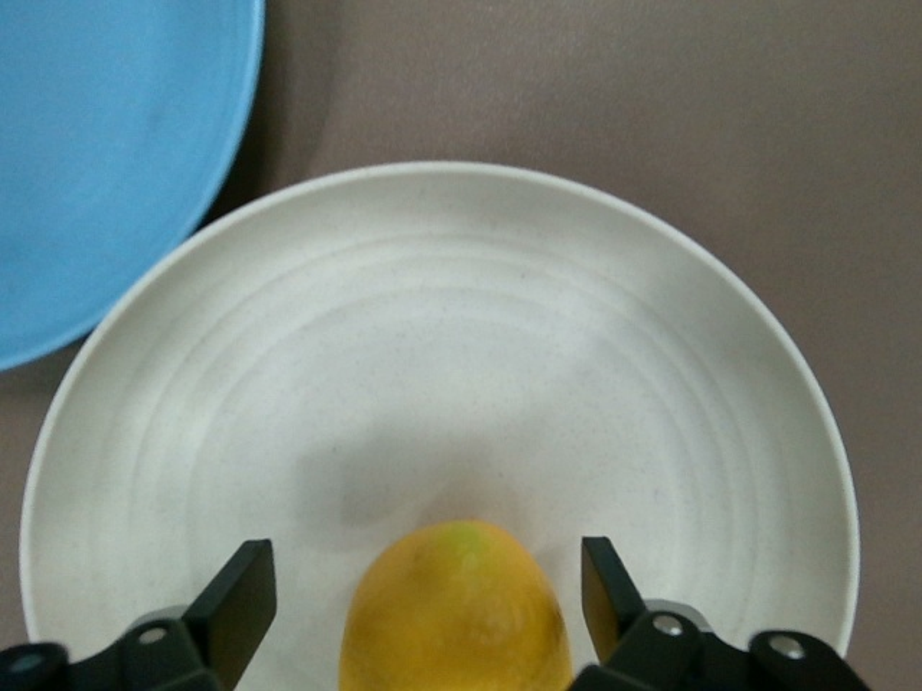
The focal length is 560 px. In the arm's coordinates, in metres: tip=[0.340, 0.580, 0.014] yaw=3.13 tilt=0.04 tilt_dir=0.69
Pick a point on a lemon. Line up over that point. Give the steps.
Lemon: pixel (454, 612)
Where the gripper would land: (427, 550)
Error right in the image ~ 0.009 m
Error up in the image ~ 0.004 m
Image right, in the arm's axes = (cos(yaw), sin(yaw)) = (cos(3.13), sin(3.13)) = (-1.000, 0.012)
Image up, in the arm's axes = (-sin(yaw), cos(yaw)) = (-0.012, -1.000)
Move = error right * image right + error up * image up = 0.009 * (-1.000, 0.012) + 0.004 * (-0.012, -1.000) = (-0.009, -0.004) m
Target = tip + move = (0.340, 0.580) + (-0.009, -0.004) = (0.331, 0.576) m
Length of the move = sqrt((-0.009)**2 + (-0.004)**2) = 0.010 m
Lined up before the move (within 0.02 m)? 0.010 < 0.02, so yes
